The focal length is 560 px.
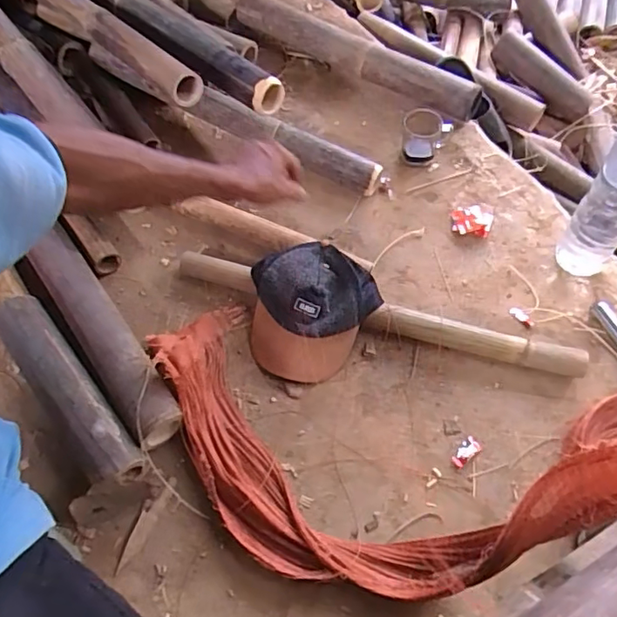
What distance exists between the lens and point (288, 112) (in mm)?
1172

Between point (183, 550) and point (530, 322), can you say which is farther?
point (530, 322)

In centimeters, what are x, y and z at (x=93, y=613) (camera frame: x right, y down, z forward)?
(-17.8, 25.2, 46.1)

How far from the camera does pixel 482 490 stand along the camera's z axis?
0.786 m

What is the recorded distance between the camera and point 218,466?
77.4cm

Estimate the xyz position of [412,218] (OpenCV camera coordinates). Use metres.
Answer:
(0.195, -0.169, 1.040)

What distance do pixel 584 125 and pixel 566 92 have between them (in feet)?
0.322

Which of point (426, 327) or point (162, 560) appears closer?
point (162, 560)

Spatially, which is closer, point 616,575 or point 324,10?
point 616,575

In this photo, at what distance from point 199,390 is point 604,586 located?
592mm

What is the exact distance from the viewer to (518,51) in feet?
4.854

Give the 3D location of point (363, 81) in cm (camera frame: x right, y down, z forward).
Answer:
(11.9, -48.8, 119.5)

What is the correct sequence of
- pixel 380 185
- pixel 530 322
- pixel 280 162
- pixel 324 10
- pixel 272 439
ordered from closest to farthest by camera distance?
pixel 280 162 → pixel 272 439 → pixel 530 322 → pixel 380 185 → pixel 324 10

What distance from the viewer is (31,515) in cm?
53.6

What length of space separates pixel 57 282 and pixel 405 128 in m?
0.663

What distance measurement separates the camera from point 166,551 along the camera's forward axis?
2.425 feet

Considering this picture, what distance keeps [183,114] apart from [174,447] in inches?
27.64

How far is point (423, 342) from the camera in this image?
898 millimetres

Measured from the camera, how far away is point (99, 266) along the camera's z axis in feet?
3.076

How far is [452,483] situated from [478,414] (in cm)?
11.6

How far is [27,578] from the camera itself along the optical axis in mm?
461

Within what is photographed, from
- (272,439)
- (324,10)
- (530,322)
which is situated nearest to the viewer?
(272,439)

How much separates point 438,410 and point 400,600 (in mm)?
269
